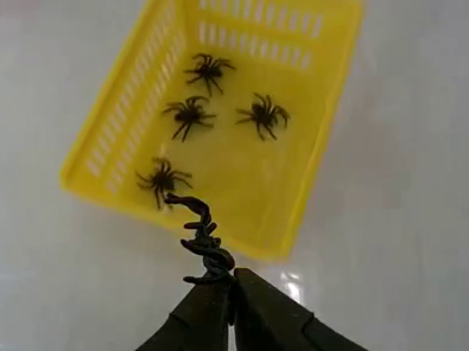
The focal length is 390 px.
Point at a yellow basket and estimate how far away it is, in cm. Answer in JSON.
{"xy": [222, 117], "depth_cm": 24.4}
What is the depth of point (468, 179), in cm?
22.6
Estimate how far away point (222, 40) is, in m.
0.25
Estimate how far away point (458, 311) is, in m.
0.20
